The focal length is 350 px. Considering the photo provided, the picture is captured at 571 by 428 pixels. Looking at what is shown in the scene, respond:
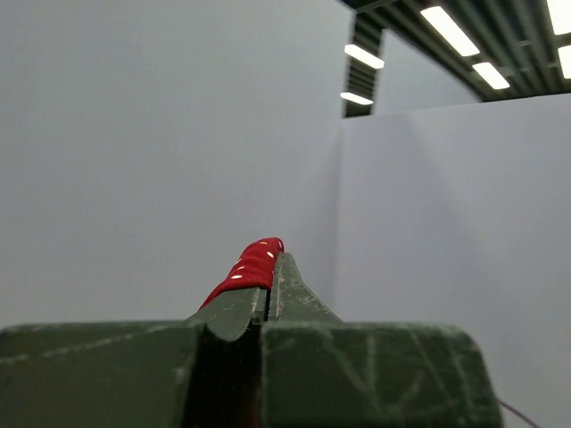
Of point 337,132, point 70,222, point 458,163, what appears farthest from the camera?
point 337,132

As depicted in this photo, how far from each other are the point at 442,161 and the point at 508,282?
0.288 metres

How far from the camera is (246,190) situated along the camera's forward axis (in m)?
0.674

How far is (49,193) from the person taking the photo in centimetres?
41.5

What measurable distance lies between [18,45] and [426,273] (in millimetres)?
802

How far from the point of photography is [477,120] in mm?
745

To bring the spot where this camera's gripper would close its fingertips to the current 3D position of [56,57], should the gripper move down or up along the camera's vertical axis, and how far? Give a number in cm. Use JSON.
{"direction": "up", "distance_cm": 20.5}

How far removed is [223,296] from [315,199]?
772 millimetres

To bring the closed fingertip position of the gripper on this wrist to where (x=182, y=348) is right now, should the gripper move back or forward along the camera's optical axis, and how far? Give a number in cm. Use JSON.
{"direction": "back", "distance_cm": 11.5}

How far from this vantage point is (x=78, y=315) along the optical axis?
1.506 ft

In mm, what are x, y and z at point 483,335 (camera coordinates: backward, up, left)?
(-722, -244, -407)

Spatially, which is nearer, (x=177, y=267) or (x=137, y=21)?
(x=137, y=21)

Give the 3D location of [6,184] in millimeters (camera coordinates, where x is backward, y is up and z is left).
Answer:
(-382, 39, 311)

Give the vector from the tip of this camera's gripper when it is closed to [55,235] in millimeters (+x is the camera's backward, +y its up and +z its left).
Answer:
(-277, -5, 281)

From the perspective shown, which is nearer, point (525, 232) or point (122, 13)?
point (122, 13)

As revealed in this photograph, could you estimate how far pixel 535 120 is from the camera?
68.6 cm

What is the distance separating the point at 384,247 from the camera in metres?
0.857

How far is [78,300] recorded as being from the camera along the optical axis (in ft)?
1.502

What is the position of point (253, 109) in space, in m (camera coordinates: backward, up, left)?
(-0.661, 0.208, 0.065)

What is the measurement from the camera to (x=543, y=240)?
2.199ft

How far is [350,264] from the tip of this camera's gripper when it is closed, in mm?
785

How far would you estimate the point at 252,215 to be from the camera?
0.695 meters

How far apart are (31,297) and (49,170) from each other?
0.504 feet

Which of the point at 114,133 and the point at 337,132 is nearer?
the point at 114,133

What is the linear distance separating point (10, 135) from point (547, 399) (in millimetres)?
949

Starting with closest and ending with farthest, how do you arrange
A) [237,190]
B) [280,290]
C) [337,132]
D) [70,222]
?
[280,290] < [70,222] < [237,190] < [337,132]

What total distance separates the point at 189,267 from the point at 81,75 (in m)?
0.320
